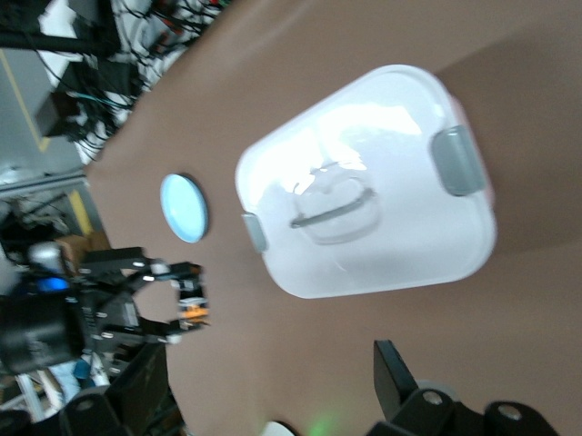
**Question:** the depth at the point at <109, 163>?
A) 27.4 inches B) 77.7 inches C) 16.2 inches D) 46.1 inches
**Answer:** D

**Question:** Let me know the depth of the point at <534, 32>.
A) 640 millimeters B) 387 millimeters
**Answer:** B

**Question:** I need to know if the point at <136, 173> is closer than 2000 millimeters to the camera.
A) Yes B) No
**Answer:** A

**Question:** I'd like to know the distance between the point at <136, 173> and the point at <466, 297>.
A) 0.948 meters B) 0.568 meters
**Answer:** A

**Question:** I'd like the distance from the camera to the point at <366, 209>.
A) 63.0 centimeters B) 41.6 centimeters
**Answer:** B

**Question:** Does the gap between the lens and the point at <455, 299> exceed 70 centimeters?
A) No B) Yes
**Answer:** A

